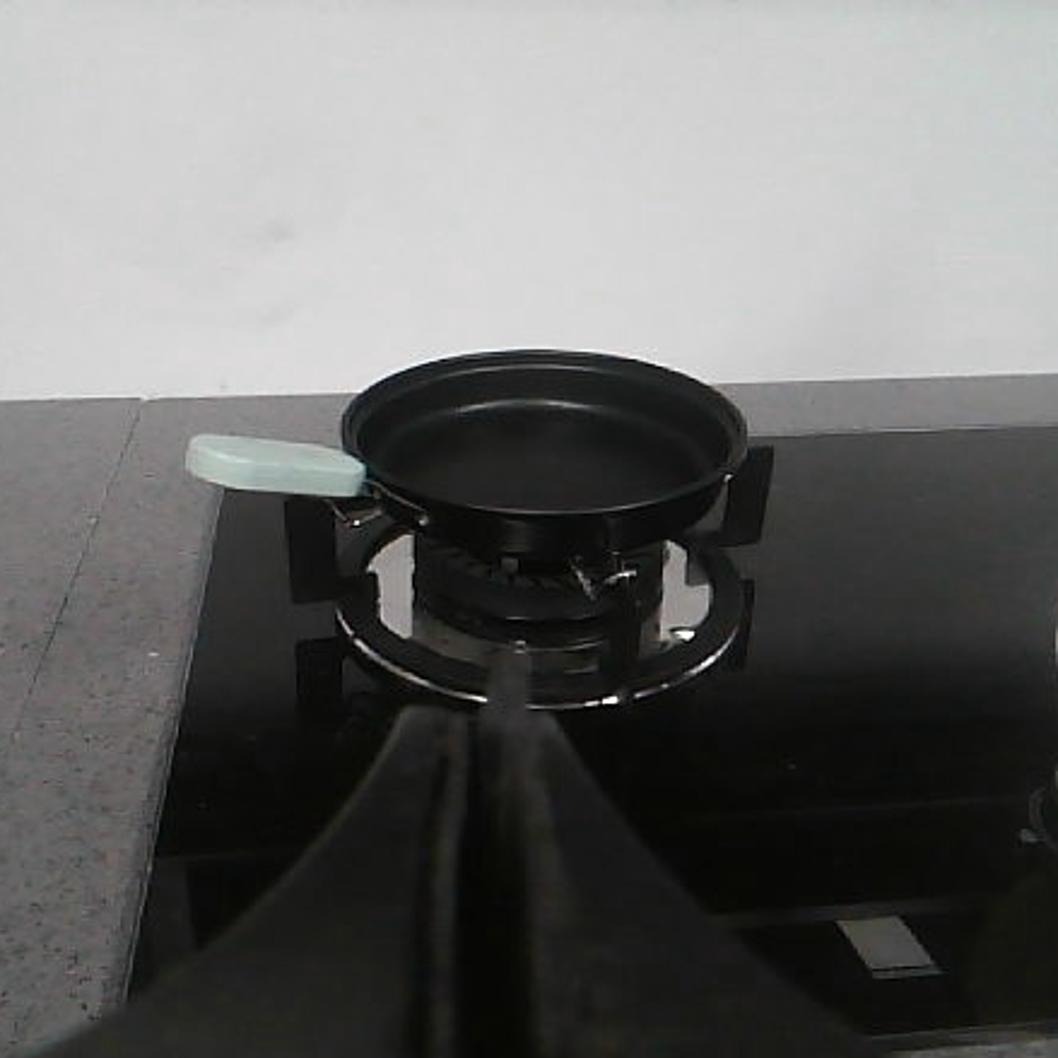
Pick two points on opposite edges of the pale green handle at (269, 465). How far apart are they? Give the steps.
Real span ≈ 6.4 cm
Edge pixels: (186, 458), (363, 474)
Apparent span = √((363 - 186)² + (474 - 458)²) = 178 px
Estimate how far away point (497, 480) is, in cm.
50.2
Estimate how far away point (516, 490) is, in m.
0.495
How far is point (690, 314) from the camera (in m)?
0.764
